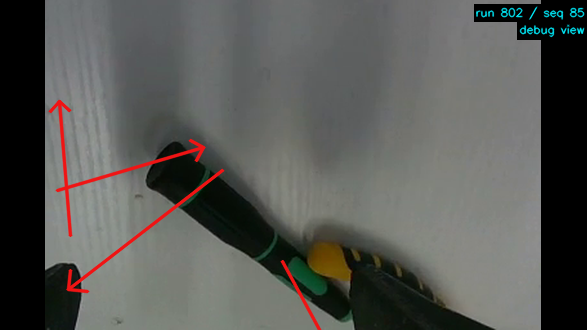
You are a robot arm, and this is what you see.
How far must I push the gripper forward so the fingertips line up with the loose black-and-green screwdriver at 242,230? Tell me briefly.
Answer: Close to 2.8 cm.
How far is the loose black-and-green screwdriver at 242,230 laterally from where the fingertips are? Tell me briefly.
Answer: Just about 0.9 cm right.
